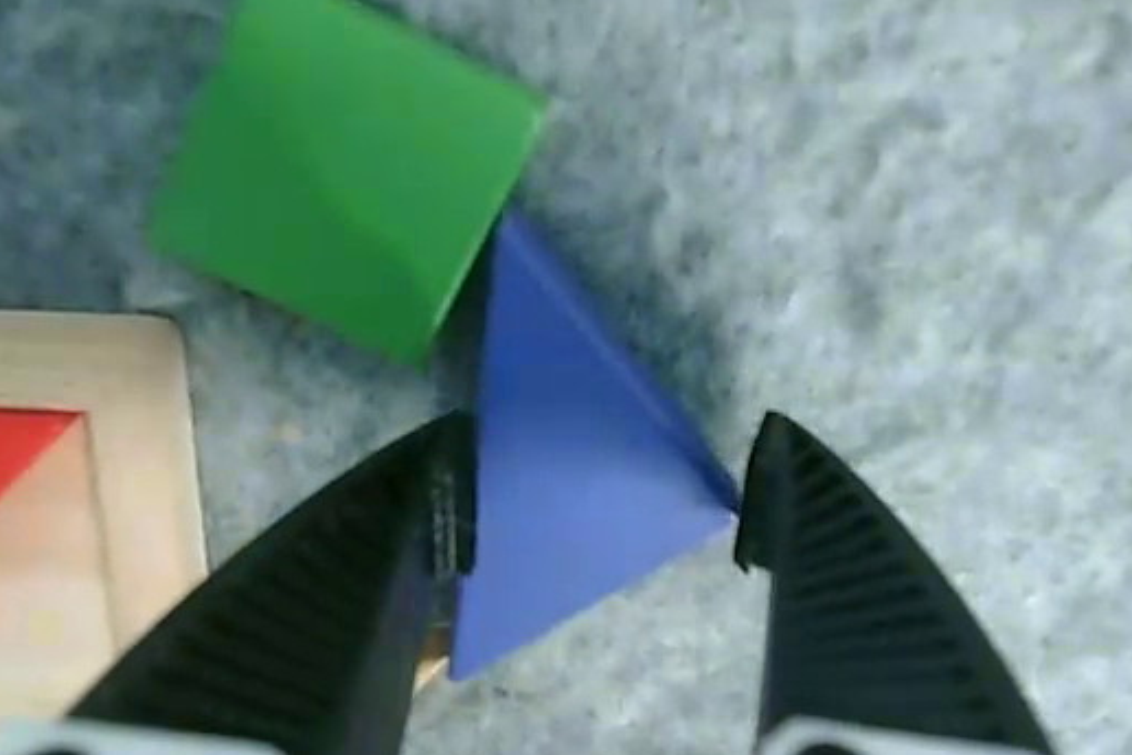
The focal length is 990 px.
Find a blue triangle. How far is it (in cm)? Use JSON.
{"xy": [600, 483], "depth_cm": 11.7}
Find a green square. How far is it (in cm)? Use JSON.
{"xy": [347, 165], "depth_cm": 11.0}
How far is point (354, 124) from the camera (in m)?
0.109
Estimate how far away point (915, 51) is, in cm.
11.3
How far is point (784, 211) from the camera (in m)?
0.120
